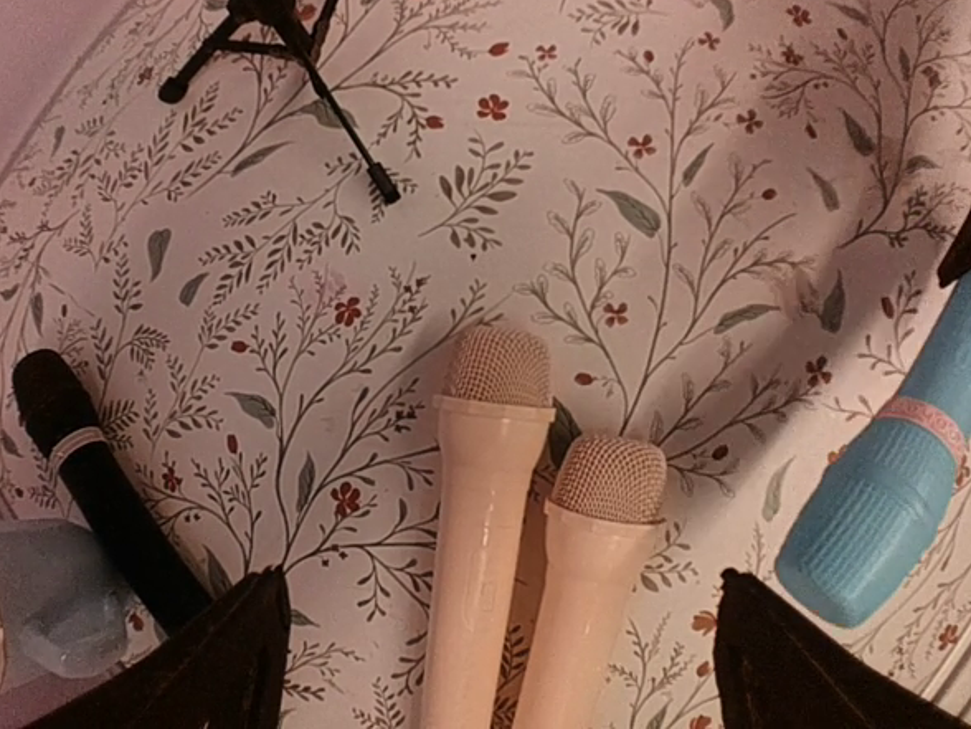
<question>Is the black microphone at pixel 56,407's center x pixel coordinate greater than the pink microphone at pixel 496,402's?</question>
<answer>No.</answer>
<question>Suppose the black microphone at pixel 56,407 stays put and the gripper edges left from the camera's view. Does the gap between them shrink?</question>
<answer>Yes.</answer>
